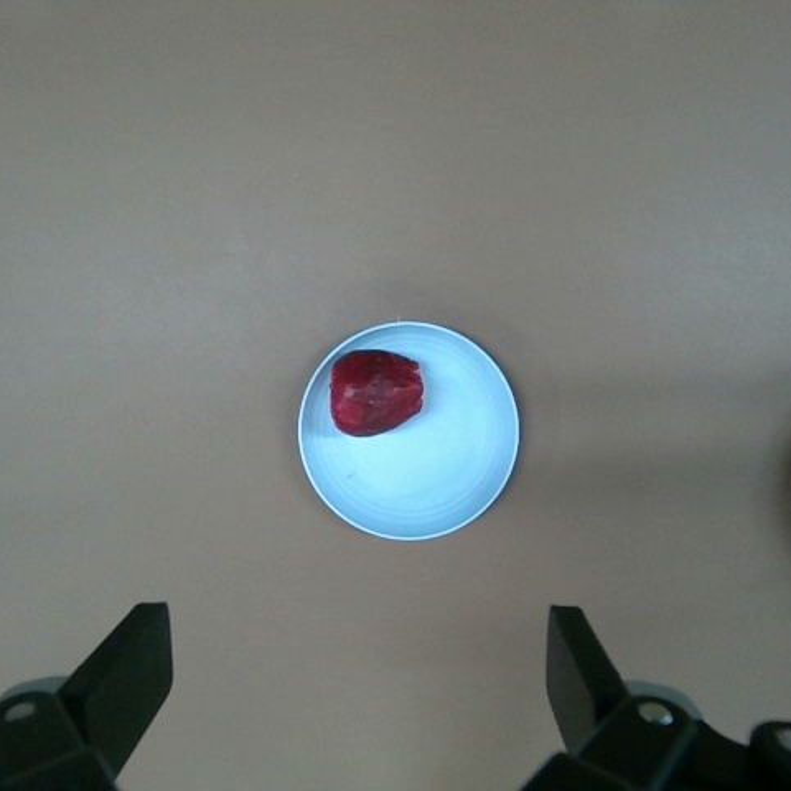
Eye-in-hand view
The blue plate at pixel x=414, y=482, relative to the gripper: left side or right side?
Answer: right
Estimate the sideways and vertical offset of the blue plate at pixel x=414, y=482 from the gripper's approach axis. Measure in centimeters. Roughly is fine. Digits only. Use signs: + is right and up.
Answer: 2, -5
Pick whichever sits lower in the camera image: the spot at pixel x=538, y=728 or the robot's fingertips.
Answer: the spot at pixel x=538, y=728
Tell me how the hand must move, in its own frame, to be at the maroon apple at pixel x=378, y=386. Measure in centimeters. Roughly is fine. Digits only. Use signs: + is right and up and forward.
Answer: -1, 5, 34
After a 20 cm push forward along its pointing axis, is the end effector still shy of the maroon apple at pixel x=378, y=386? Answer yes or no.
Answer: yes
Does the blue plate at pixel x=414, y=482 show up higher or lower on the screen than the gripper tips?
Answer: higher
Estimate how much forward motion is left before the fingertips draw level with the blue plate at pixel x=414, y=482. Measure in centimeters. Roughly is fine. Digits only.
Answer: 43
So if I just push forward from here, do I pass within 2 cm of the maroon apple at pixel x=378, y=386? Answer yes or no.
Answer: no
